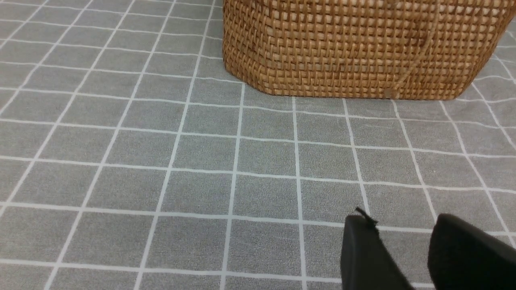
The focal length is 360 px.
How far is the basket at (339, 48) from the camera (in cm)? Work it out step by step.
True span: about 24.2 cm
Edge pixels: (223, 49), (493, 49)
Span in the image = 493 - 223 = 270 px
Depth = focal length * true span / span in the image = 360 * 24.2 / 270 = 32.3 cm
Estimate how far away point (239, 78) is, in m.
0.35
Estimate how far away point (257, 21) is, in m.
0.30
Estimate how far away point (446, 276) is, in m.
0.11
